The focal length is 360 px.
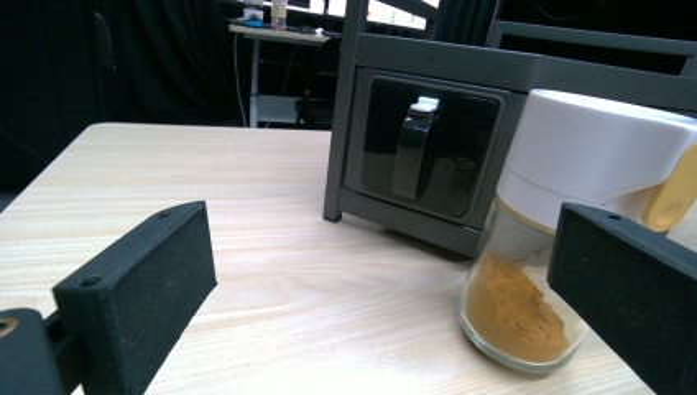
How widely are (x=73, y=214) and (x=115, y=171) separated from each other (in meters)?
0.09

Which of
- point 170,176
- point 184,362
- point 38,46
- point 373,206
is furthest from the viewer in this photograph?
point 38,46

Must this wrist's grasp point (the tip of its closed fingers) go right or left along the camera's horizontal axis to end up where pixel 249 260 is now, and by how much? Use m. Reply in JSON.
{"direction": "left", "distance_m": 0.077}

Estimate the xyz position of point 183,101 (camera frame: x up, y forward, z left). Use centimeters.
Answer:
(57.1, 208.8, 96.7)

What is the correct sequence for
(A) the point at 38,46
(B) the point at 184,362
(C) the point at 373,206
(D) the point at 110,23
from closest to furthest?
(B) the point at 184,362 < (C) the point at 373,206 < (A) the point at 38,46 < (D) the point at 110,23

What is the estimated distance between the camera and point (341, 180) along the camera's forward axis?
0.30 metres

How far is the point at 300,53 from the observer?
81.89 inches

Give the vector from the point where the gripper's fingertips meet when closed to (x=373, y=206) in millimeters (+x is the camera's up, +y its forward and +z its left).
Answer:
(1, 177, -11)

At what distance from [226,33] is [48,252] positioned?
83.13 inches

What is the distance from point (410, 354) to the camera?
0.19 metres

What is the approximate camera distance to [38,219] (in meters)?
0.26

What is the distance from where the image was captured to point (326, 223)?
31.1 centimetres

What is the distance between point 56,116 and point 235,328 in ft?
5.25

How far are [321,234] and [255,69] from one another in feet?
6.06

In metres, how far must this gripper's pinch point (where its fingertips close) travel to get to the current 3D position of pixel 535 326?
0.12

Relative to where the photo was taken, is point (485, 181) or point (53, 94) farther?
point (53, 94)

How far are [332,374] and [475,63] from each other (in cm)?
19.6

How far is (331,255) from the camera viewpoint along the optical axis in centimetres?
26.4

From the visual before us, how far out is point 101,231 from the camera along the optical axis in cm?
25.6

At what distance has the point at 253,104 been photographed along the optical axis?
2.00 metres

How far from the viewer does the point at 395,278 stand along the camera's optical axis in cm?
24.8

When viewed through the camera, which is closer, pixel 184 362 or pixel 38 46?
pixel 184 362

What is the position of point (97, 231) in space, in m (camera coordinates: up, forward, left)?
(-0.024, 0.255, 0.180)

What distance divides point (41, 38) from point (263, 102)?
40.20 inches

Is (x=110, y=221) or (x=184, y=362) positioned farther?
(x=110, y=221)

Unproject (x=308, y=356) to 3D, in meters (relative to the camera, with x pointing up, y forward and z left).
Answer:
(-0.078, 0.176, 0.020)

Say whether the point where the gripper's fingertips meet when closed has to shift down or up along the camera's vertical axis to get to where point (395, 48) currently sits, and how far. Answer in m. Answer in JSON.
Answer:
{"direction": "up", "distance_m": 0.109}
